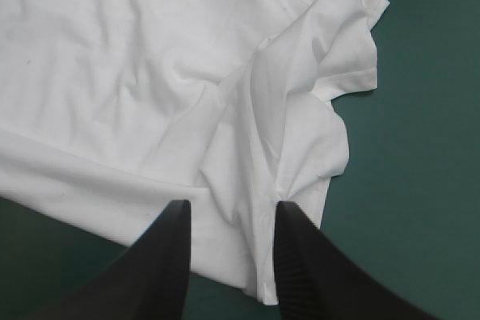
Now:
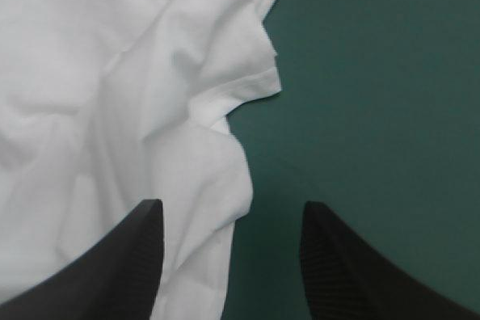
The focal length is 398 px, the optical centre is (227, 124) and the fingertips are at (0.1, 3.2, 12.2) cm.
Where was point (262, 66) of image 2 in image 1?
[366, 65]
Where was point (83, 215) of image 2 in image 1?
[222, 150]
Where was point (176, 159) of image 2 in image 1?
[298, 119]
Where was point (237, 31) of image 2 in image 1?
[352, 36]
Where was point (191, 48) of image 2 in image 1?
[322, 40]
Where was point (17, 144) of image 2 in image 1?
[178, 96]
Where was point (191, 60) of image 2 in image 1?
[321, 48]
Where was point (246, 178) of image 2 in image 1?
[345, 145]
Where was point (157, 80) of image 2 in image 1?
[302, 54]
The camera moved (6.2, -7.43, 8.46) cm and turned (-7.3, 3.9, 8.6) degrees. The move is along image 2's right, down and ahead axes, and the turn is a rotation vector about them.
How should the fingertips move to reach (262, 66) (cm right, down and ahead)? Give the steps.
Same point in image 1: (366, 65)
Lens distortion: small
Without the rotation = (366, 65) rotated by (7.3, -3.9, -8.6) degrees = (326, -5)
Parallax in y = -5 − 66 = -71 px
Pixels from centre = -5 − 124 = -129 px
Depth = (focal length × move down − pixels from centre × move ahead) / parallax = (398 × (-7.43) − (-129) × 8.46) / (-71) = (-2957.14 − (-1091.34)) / (-71) = -1865.8 / (-71) = 26.3 cm
Right of the camera = (x − centre x) × depth / focal length = (262 − 227) × 26.3 / 398 = 2.3 cm
Down from the camera = (y − centre y) × depth / focal length = (66 − 124) × 26.3 / 398 = -3.8 cm
Offset = (right, down, depth) − fingertips = (2.3, -3.8, 26.3) − (0.1, 3.2, 12.2) = (2.2, -7.0, 14.1) cm
Between the fingers? no
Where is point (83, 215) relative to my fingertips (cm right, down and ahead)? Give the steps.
Same point in image 1: (222, 150)
Lens distortion: small
Without the rotation = (222, 150) rotated by (7.3, -3.9, -8.6) degrees = (195, 102)
Parallax in y = 102 − 215 = -113 px
Pixels from centre = 102 − 124 = -22 px
Depth = (focal length × move down − pixels from centre × move ahead) / parallax = (398 × (-7.43) − (-22) × 8.46) / (-113) = (-2957.14 − (-186.12)) / (-113) = -2771.02 / (-113) = 24.5 cm
Right of the camera = (x − centre x) × depth / focal length = (83 − 227) × 24.5 / 398 = -8.9 cm
Down from the camera = (y − centre y) × depth / focal length = (215 − 124) × 24.5 / 398 = 5.6 cm
Offset = (right, down, depth) − fingertips = (-8.9, 5.6, 24.5) − (0.1, 3.2, 12.2) = (-9.0, 2.4, 12.3) cm
Between the fingers? no
